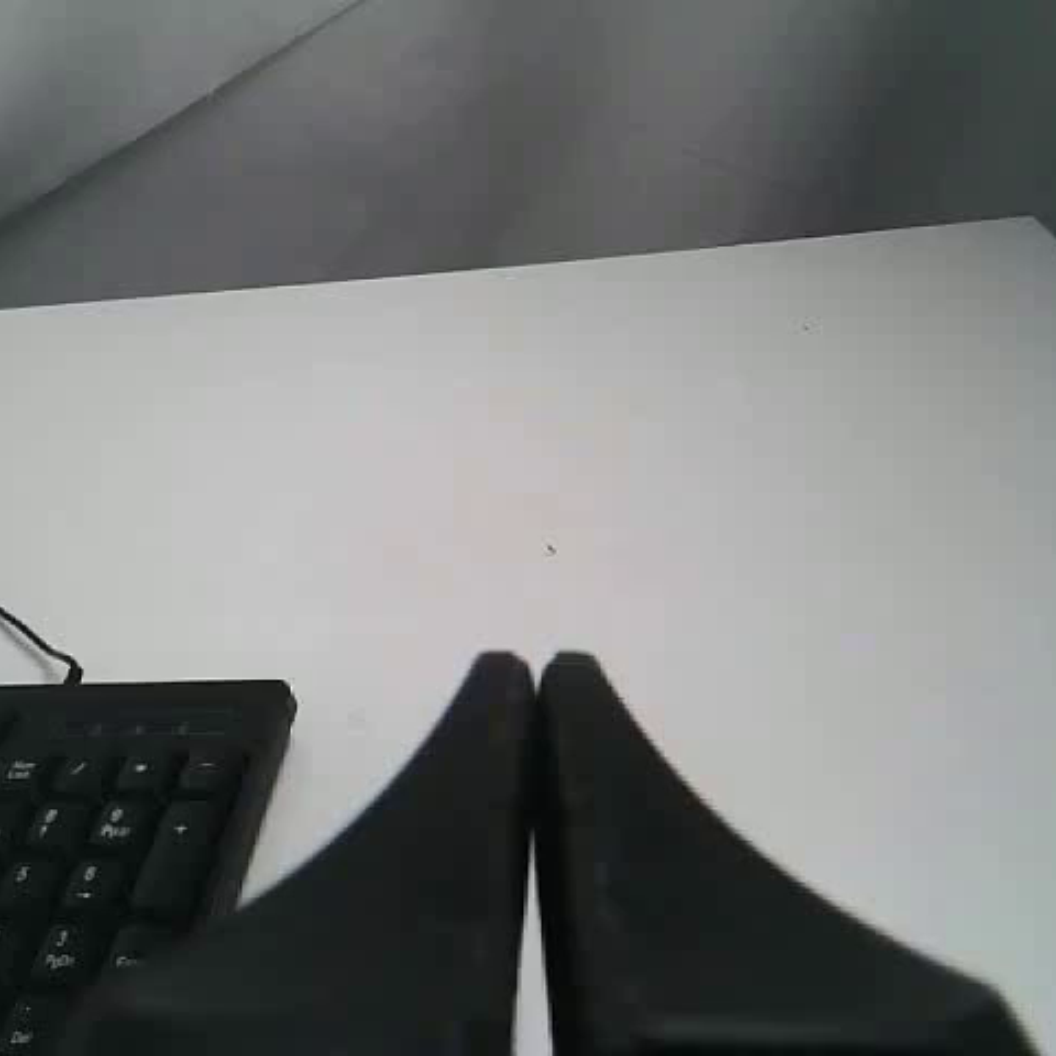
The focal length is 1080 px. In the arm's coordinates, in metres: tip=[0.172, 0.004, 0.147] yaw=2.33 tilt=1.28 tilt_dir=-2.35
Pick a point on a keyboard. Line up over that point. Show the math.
Keyboard: pixel (18, 848)
Where the gripper would land: below the picture
Gap right in the picture ~ -0.158 m
Gap up in the picture ~ 0.109 m
Picture right, in the arm's axes = (cos(yaw), sin(yaw)) = (cos(2.33), sin(2.33)) = (-0.688, 0.725)
Picture up, in the arm's axes = (-sin(yaw), cos(yaw)) = (-0.725, -0.688)
Move = gap right * picture right + gap up * picture up = -0.158 * (-0.688, 0.725) + 0.109 * (-0.725, -0.688) = (0.030, -0.190) m
New position = tip + move = (0.172, 0.004) + (0.030, -0.190) = (0.202, -0.186) m
Length of the move = sqrt(0.030**2 + (-0.190)**2) = 0.192 m
Lined up already (within 0.02 m)? 0.192 >= 0.02, so no
